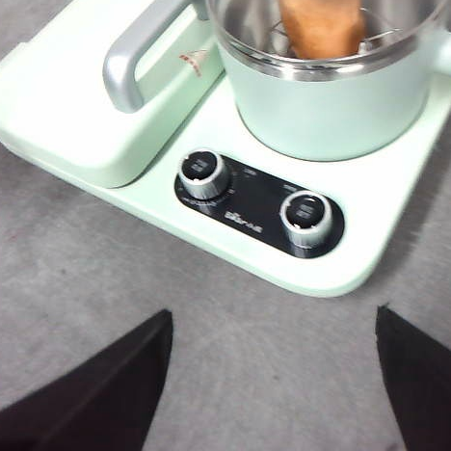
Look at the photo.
Does the knob at 202,171 appear on the left or right relative to the tool tip?
Answer:
left
For the gripper to line up with the orange-brown potato, what vertical move in the gripper's own frame is needed (centimetres)? Count down as positive.
Answer:
-9.0
Sideways move to line up with the orange-brown potato, please. Answer in centimetres. Count left as positive.
Answer:
-3.3
